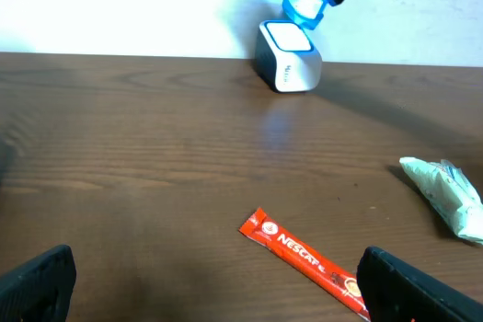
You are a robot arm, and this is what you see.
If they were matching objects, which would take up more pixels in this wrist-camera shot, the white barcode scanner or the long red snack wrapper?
The long red snack wrapper

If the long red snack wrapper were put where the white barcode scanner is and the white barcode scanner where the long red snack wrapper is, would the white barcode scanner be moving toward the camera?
Yes

